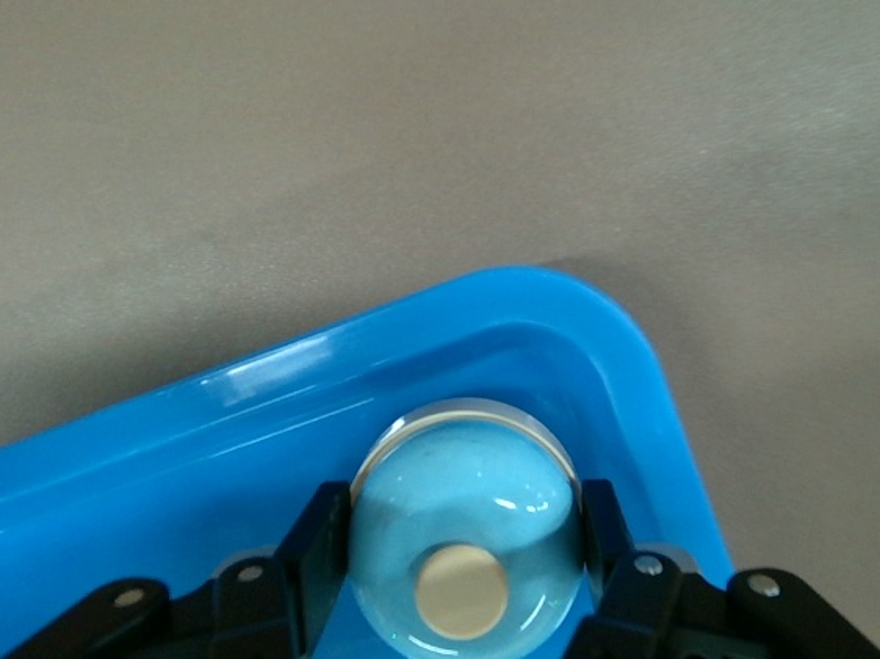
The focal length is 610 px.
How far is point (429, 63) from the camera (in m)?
0.176
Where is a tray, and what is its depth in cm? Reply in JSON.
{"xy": [611, 331], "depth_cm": 14.5}
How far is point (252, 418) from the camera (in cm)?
16.1
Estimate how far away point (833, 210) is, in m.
0.170
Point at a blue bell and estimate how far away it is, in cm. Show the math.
Position in the image: (461, 534)
Edges: (351, 528), (580, 528)
Size in the image = 580 - 351 = 229 px
True size: about 5.4 cm
Distance = focal length * true size / size in the image = 610 * 5.4 / 229 = 14.4 cm
